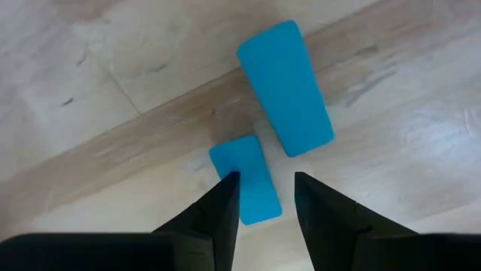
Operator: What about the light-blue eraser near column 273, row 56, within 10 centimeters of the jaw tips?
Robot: yes
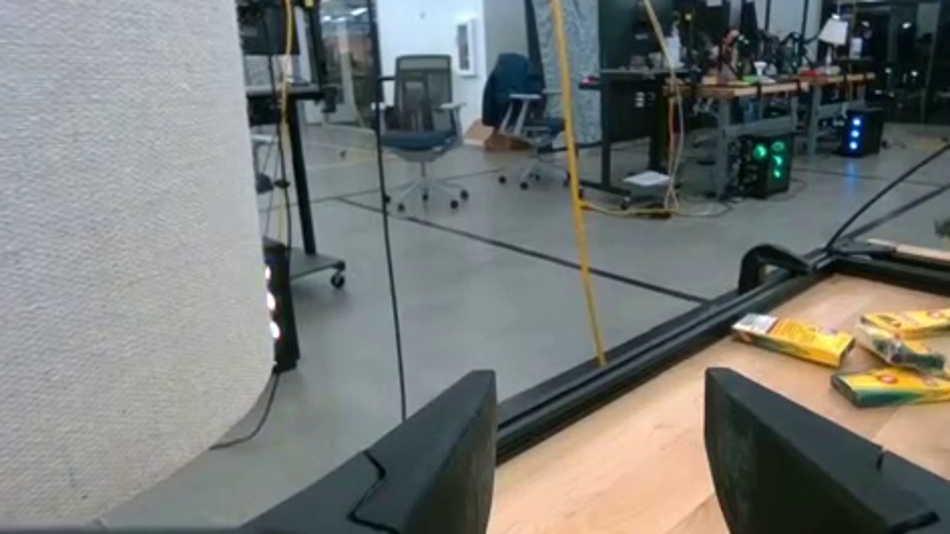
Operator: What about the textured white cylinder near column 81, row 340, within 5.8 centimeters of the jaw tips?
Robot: no
